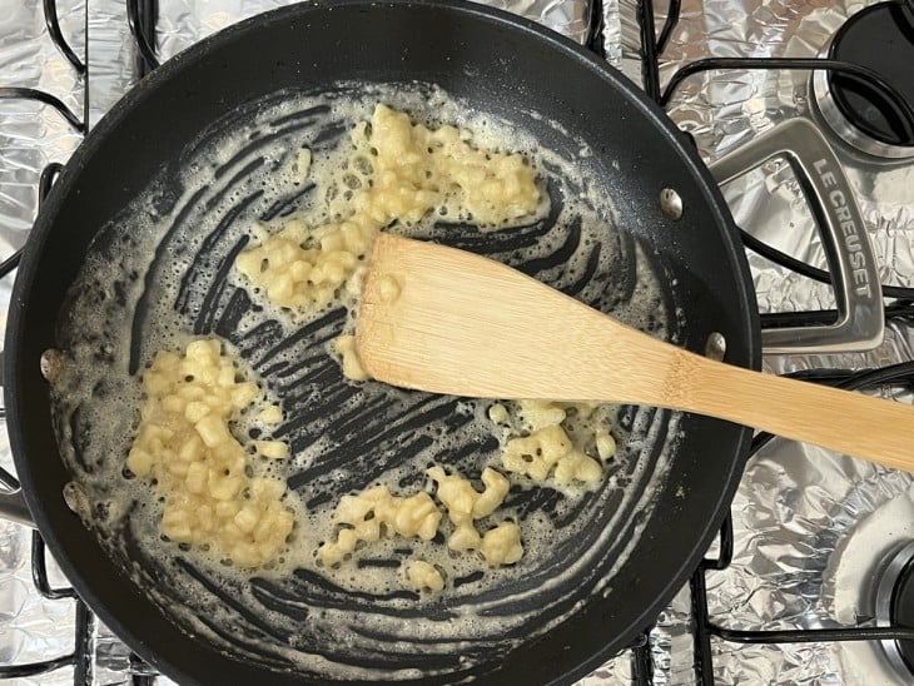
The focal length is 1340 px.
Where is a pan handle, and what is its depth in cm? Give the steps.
Position in the image: (835, 239)
Edges: (785, 122), (855, 349)
Span in the image = sqrt((855 - 785)^2 + (349 - 122)^2) = 238 px
Actual span ≈ 9.3 cm
Depth = focal length * actual span / span in the image = 1340 * 9.3 / 238 = 52.4 cm
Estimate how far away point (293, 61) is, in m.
0.578
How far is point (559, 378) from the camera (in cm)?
53.5
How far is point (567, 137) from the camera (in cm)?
60.0
